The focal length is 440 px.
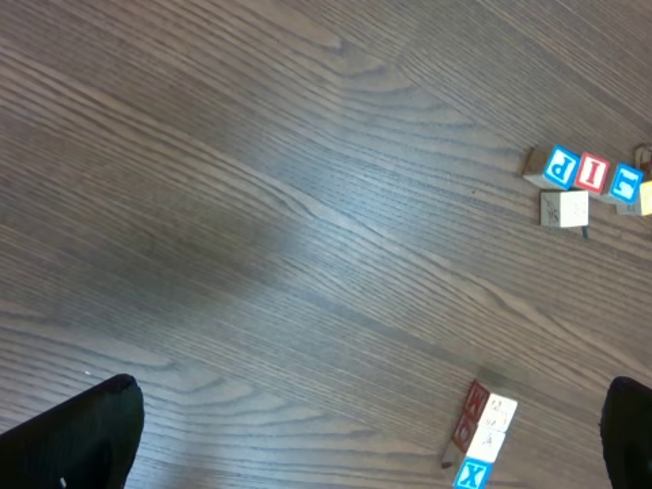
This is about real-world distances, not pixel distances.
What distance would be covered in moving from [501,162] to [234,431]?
0.325 meters

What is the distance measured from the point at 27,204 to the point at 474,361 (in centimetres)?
38.0

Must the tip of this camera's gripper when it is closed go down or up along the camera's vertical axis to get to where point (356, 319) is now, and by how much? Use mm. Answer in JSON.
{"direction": "down", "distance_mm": 30}

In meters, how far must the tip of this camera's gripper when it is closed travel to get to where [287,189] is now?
0.273

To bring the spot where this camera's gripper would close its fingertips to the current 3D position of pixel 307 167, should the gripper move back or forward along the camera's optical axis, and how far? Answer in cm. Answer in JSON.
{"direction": "forward", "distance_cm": 26.0}

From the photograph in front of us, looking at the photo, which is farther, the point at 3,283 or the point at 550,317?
the point at 550,317

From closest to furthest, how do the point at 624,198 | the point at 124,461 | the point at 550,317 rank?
1. the point at 124,461
2. the point at 624,198
3. the point at 550,317

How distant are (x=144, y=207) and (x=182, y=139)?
0.188 feet

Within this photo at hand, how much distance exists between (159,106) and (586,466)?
0.528 m

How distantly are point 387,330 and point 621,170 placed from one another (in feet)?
0.831

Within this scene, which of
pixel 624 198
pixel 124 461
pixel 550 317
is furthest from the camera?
pixel 550 317

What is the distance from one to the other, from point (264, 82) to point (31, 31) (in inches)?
6.07

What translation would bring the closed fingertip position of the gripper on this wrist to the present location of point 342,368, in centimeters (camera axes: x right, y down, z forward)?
(0.7, 7.3, 28.4)

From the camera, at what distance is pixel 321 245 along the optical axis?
1.191 feet

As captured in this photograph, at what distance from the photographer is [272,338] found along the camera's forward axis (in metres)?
0.365

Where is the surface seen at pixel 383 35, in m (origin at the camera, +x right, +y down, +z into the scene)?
(0.047, -0.169, 0.353)

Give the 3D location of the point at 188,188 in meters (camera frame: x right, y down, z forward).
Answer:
(-0.102, -0.042, 0.341)

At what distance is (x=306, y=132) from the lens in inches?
13.84

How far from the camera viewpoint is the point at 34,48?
1.033 feet

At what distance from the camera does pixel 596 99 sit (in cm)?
39.3

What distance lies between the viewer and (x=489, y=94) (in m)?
0.374

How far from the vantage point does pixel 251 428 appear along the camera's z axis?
1.216 feet

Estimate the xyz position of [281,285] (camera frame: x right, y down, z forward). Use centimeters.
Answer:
(-3.5, 3.3, 36.1)

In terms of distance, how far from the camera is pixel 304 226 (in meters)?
0.359

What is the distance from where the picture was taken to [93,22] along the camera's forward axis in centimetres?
31.9

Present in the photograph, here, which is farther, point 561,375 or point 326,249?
point 561,375

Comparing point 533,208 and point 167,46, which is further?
point 533,208
